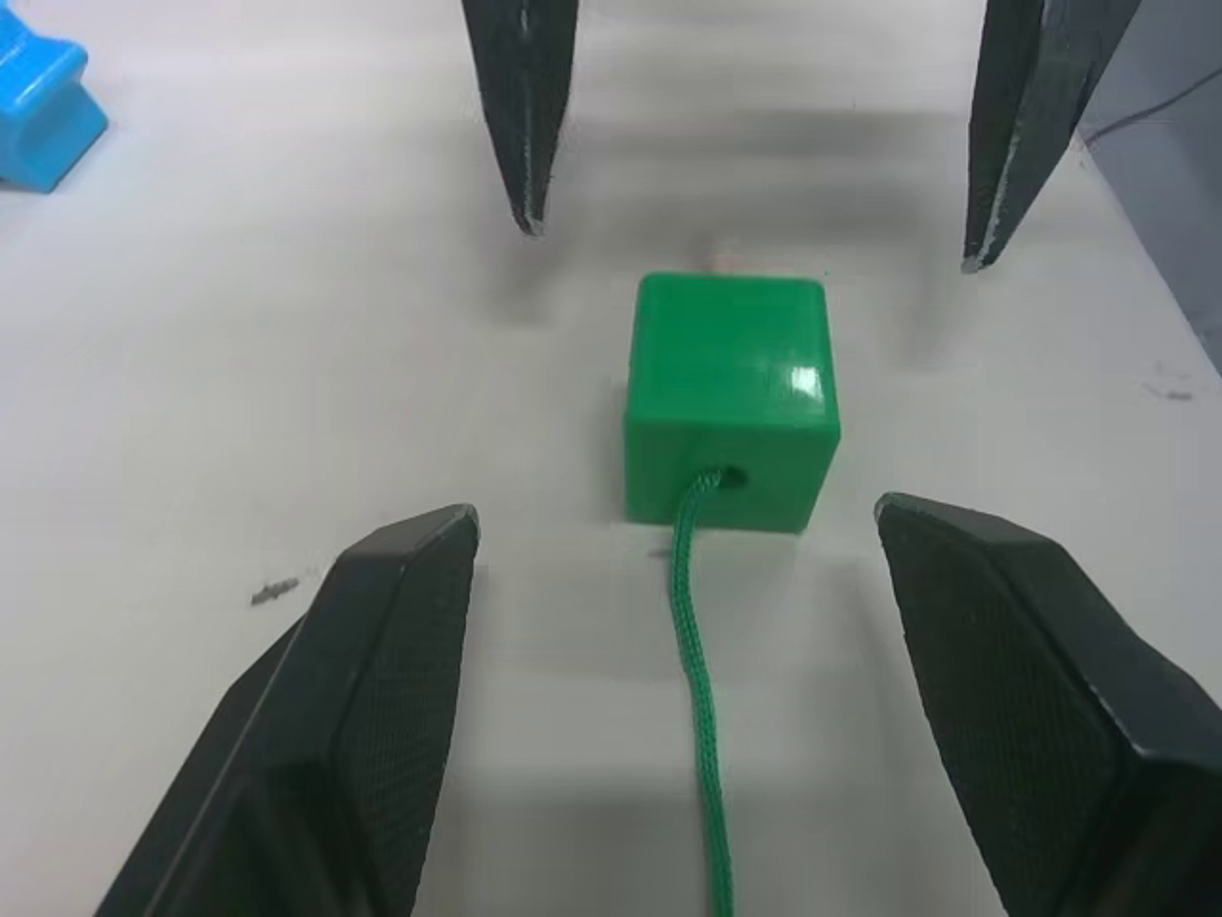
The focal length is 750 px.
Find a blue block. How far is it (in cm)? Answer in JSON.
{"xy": [52, 119], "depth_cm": 16.8}
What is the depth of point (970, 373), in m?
0.137
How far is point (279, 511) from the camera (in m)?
0.124
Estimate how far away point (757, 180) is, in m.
0.167
